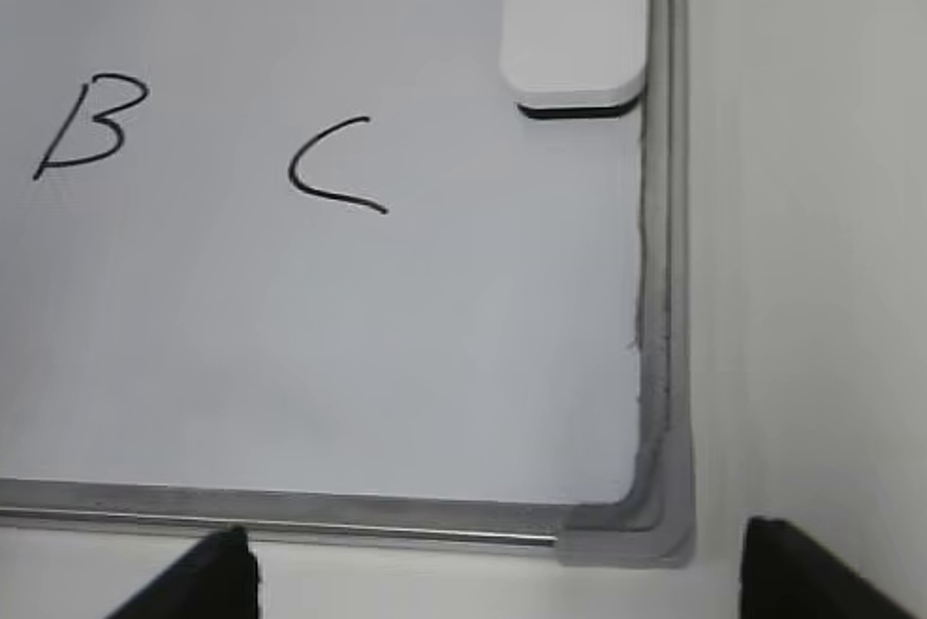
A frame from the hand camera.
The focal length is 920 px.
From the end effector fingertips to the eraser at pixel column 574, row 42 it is 32cm.
